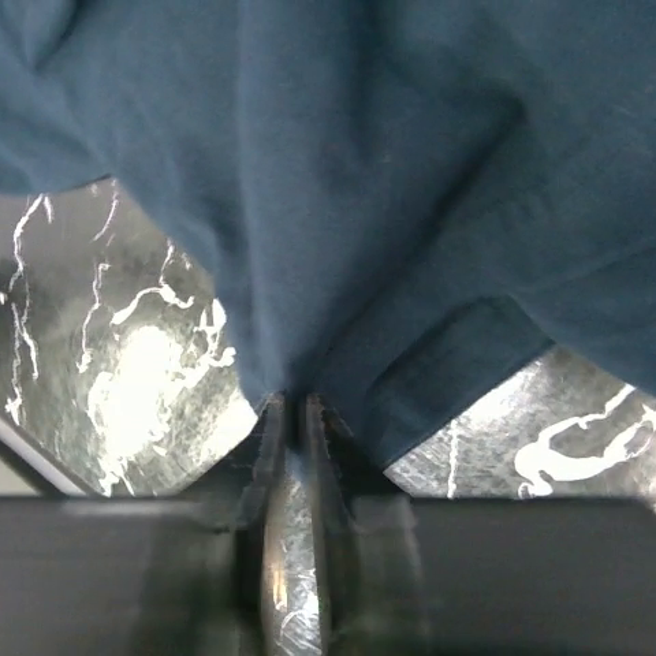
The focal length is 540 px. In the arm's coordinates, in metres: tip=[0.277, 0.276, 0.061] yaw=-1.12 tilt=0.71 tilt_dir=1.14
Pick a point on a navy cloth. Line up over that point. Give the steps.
Navy cloth: at (421, 192)
Where the gripper would land: (313, 387)
Gap right in the picture ≈ 0.026 m
Gap up in the picture ≈ 0.055 m
Picture right, in the arm's axes = (cos(yaw), sin(yaw)) = (cos(-1.12), sin(-1.12)) = (0.436, -0.900)
Picture up, in the arm's axes = (-sin(yaw), cos(yaw)) = (0.900, 0.436)
Move = gap right × picture right + gap up × picture up = 0.026 × (0.436, -0.900) + 0.055 × (0.900, 0.436) = (0.061, 0.001) m
New position = tip + move = (0.277, 0.276) + (0.061, 0.001) = (0.338, 0.277) m
Length of the move = √(0.061² + 0.001²) = 0.061 m
Lined up before the move (within 0.02 m)? 0.061 ≥ 0.02, so no
